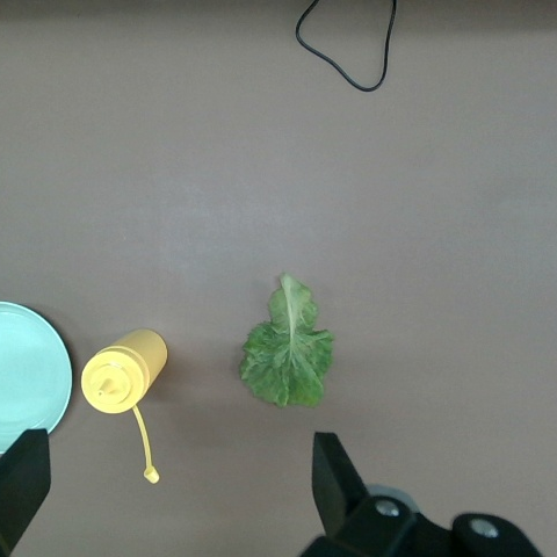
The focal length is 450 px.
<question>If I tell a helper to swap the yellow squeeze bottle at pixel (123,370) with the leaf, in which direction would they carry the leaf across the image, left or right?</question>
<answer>left</answer>
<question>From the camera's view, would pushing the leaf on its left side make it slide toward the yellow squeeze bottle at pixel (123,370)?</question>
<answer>no</answer>
